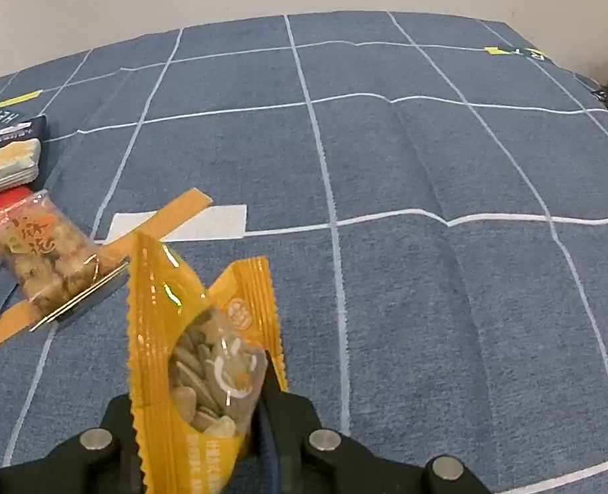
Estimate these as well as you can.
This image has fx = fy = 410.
Of the surface at 543,159 and the surface at 139,61, the lower depth value goes to the surface at 543,159.
The extra depth of the surface at 497,420 over the surface at 399,481 is 5.5cm.
In the comparison between the surface at 502,2 and the surface at 61,453, the closer to the camera is the surface at 61,453.
The distance from the camera to the surface at 119,180 is 23.0cm.
The 3D distance between the surface at 543,159 and the surface at 61,453 comes to 28.8cm.
